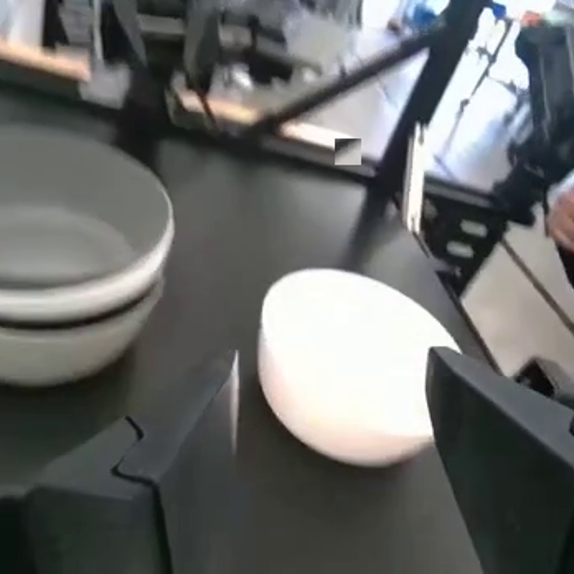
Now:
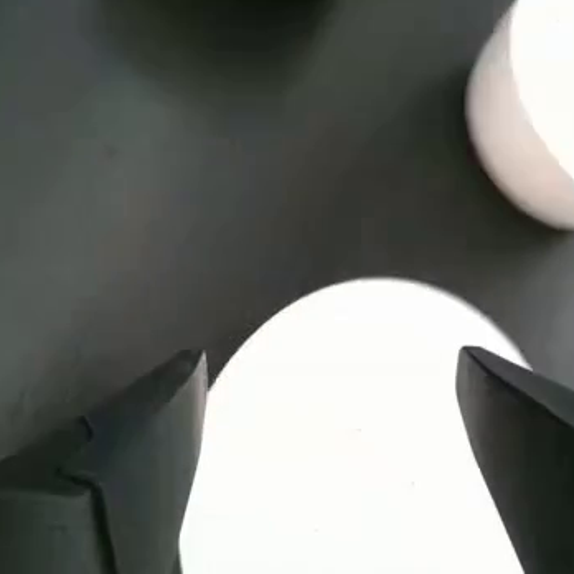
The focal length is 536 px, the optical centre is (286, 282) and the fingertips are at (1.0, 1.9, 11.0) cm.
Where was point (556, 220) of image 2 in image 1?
[372, 458]
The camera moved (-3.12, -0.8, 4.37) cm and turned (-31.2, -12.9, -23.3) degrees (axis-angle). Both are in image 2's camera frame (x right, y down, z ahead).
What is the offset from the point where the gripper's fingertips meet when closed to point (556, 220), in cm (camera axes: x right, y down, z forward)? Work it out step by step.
In image 1: (372, 458)
Lens distortion: small
With the camera's turn undone = (372, 458) rotated by (31.2, 12.9, 23.3) degrees = (476, 212)
Parallax in x = 476 - 556 = -80 px
Pixels from centre = 476 - 286 = 190 px
Depth = (focal length · move right - pixels from centre · move ahead) / parallax = (536 · (-3.12) - 190 · 4.37) / (-80) = (-1672.32 - 830.3) / (-80) = -2502.62 / (-80) = 31.3 cm
Right of the camera ≈ 16.0 cm
Down from the camera ≈ -3.6 cm
Offset = (right, down, depth) - fingertips = (16.0, -3.6, 31.3) - (1.0, 1.9, 11.0) = (15.0, -5.5, 20.3) cm
Between the fingers? no
